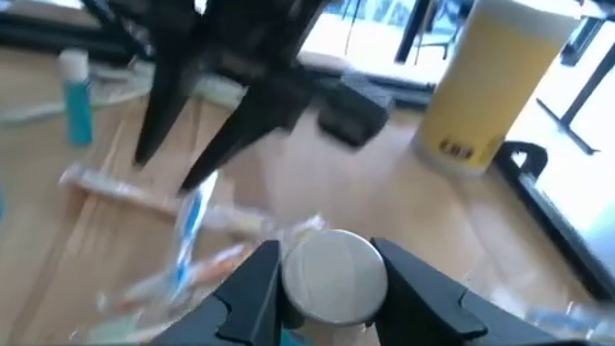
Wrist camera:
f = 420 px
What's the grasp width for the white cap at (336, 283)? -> 0.9 in
